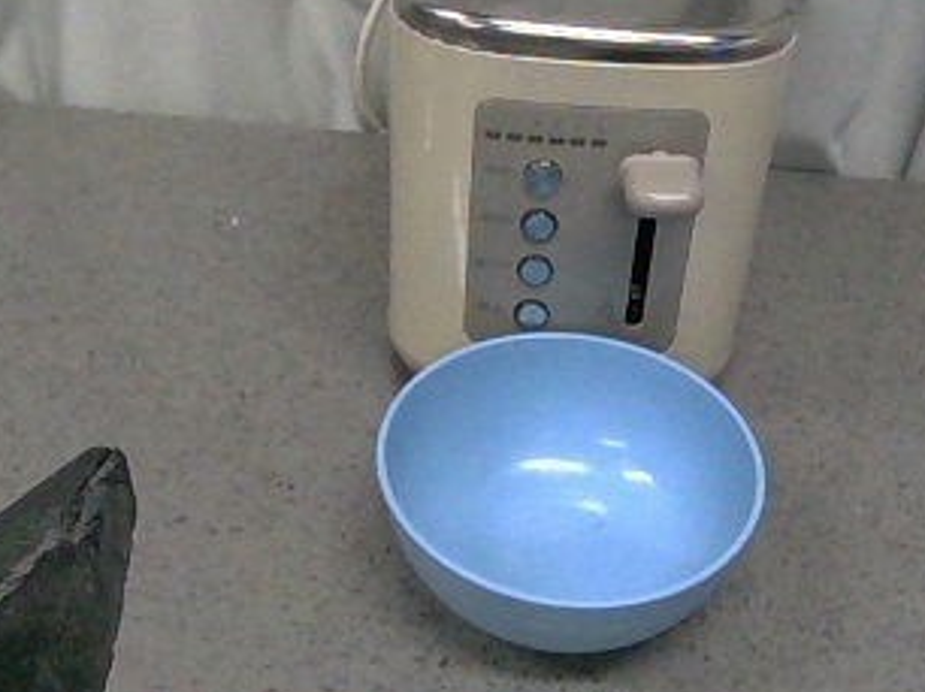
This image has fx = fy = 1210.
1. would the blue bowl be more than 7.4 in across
no
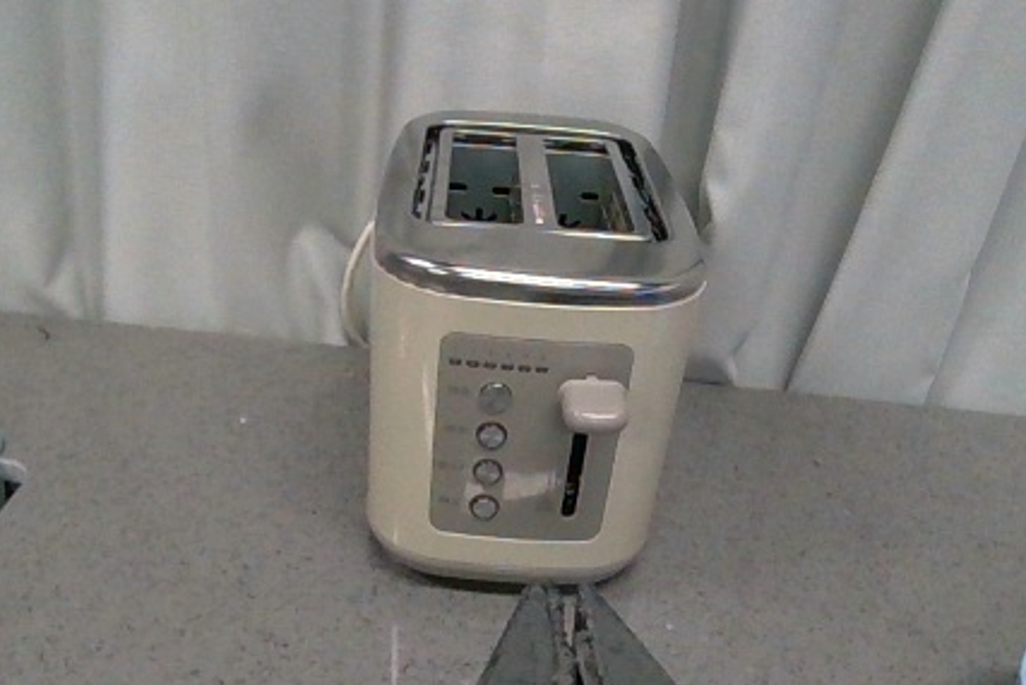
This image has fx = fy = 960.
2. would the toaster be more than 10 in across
no
